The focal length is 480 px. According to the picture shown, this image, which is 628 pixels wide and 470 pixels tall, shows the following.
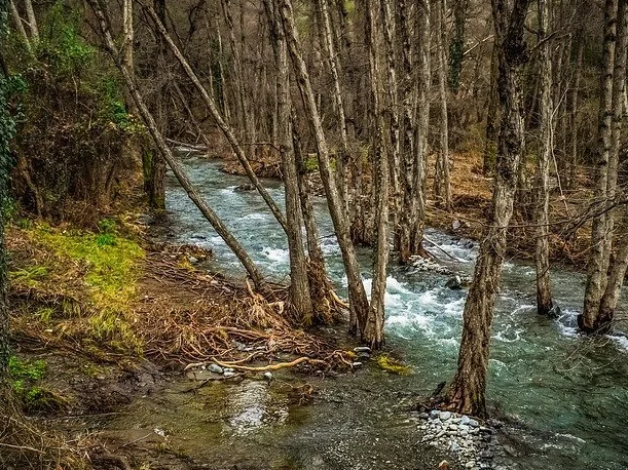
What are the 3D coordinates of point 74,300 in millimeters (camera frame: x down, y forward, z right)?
(986, 7411, -3609)

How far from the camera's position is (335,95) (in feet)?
34.3

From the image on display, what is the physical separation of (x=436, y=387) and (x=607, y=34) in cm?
649

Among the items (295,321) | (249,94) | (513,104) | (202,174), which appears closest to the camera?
(513,104)

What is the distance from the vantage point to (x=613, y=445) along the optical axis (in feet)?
18.7

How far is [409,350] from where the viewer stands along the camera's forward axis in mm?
7998

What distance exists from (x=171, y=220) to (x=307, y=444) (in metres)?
10.8

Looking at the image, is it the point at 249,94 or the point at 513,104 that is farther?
the point at 249,94

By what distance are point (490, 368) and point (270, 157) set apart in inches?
690

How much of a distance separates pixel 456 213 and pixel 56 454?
45.8 ft

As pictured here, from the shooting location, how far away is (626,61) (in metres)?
7.93

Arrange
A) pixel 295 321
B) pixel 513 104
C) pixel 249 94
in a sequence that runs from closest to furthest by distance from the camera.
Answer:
pixel 513 104 < pixel 295 321 < pixel 249 94

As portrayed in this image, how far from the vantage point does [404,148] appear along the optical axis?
35.4 feet

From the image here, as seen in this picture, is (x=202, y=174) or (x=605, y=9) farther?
(x=202, y=174)

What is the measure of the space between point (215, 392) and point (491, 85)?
58.2ft

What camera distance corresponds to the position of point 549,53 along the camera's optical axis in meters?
9.21

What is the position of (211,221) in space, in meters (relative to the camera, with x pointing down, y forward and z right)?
(-0.25, 8.60, -1.81)

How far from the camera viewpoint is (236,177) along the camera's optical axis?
2239cm

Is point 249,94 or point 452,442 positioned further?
point 249,94

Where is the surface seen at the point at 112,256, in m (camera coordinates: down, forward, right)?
(0.44, 10.11, -4.15)

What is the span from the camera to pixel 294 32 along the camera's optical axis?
7.12 meters

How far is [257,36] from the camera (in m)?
26.1

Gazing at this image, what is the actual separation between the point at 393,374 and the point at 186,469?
3446 millimetres
